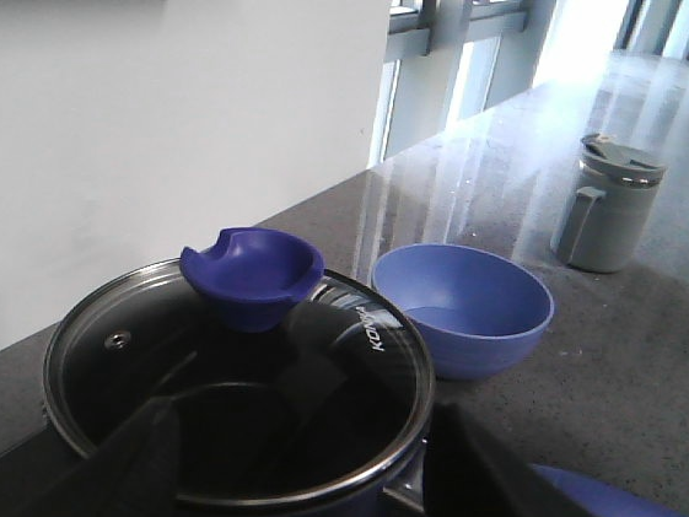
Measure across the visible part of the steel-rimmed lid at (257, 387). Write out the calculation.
True size ≈ 15.5 cm
Edge pixels: (45, 372), (431, 400)
Size in the image = √((431 - 45)² + (400 - 372)²) = 387 px
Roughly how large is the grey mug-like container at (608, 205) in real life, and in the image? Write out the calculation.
True size ≈ 13.9 cm
Edge pixels: (583, 268), (626, 148)
Size in the image = √((626 - 583)² + (268 - 148)²) = 127 px
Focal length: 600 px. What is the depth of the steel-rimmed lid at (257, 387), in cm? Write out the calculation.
Depth = focal length · true size / size in the image = 600 · 15.5 / 387 = 24.0 cm
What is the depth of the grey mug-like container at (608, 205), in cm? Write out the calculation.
Depth = focal length · true size / size in the image = 600 · 13.9 / 127 = 65.7 cm
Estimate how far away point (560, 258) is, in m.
0.69
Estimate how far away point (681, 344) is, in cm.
57.1
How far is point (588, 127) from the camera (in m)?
1.19
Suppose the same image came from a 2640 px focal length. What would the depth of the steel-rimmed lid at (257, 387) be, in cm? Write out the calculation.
Depth = focal length · true size / size in the image = 2640 · 15.5 / 387 = 105.7 cm
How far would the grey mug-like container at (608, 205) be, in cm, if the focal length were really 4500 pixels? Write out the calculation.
Depth = focal length · true size / size in the image = 4500 · 13.9 / 127 = 492.5 cm
